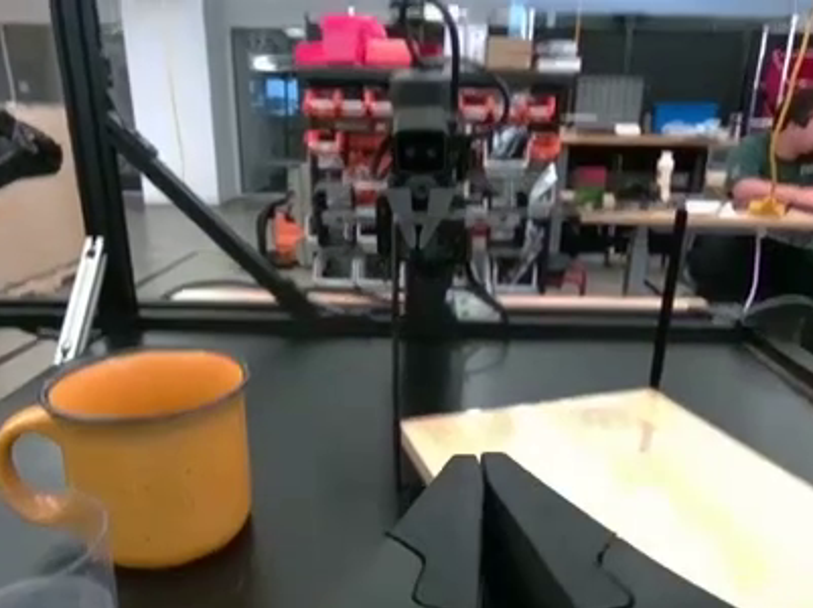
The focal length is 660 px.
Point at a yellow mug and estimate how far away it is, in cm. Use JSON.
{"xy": [181, 463], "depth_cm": 33.5}
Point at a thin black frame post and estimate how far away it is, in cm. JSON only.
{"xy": [92, 144], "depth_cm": 67.3}
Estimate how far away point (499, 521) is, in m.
0.08
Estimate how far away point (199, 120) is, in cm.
471.3
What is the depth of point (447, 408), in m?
0.56
